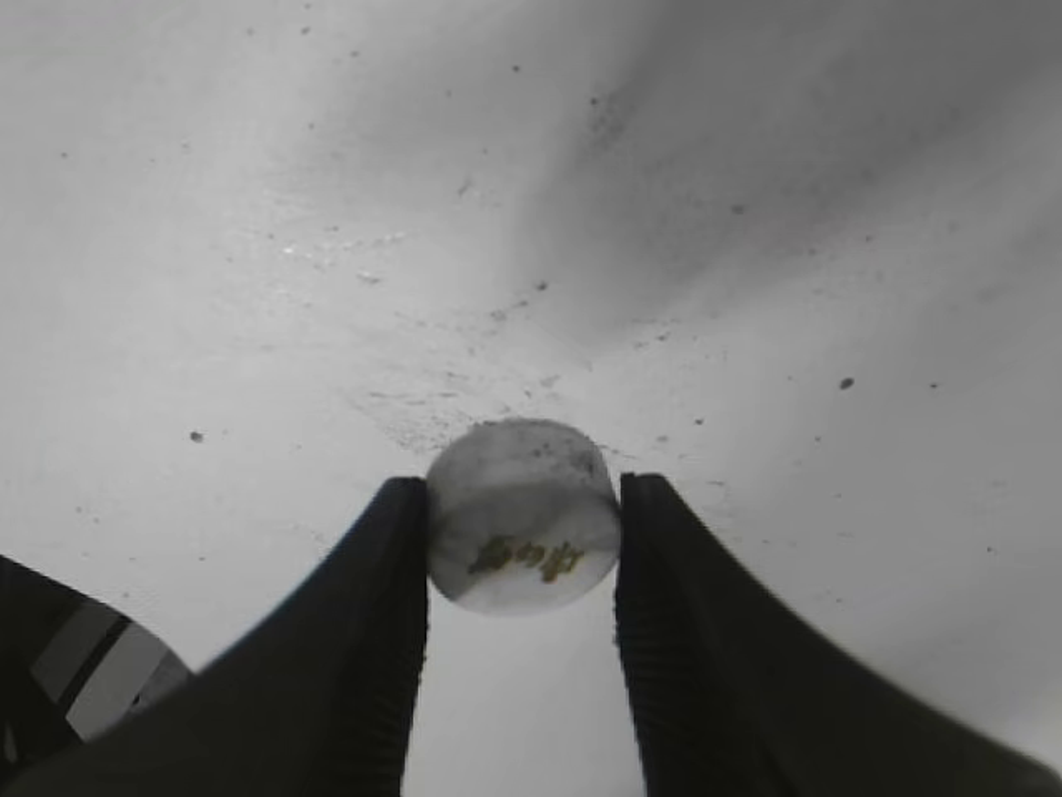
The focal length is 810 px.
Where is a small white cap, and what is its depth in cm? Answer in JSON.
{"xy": [521, 513], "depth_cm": 10.9}
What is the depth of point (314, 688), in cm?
6.9
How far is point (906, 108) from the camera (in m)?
0.136
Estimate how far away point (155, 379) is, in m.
0.175
